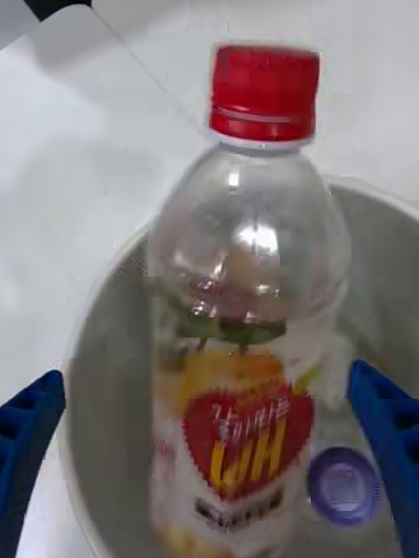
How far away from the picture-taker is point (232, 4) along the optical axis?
22.86 inches

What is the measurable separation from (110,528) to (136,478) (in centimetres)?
4.3

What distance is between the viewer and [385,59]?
0.513 m

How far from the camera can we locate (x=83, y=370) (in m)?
0.246

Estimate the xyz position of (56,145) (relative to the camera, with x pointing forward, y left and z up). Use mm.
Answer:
(571, 178, 155)

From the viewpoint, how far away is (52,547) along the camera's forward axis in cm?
43.7

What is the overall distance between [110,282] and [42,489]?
29.1 cm

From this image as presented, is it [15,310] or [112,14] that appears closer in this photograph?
[15,310]

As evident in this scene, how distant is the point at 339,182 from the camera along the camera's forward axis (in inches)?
9.57

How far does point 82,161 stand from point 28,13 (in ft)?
5.373

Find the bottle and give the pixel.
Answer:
(246, 339)

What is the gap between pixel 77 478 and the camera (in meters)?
0.225

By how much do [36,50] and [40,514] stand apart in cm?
53.9

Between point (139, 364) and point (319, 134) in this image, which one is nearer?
point (139, 364)

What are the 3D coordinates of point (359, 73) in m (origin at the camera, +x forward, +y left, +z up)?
(0.514, -0.159, 0.217)

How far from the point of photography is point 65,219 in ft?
1.759

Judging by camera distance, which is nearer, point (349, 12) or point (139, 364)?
point (139, 364)

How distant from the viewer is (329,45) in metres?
0.533
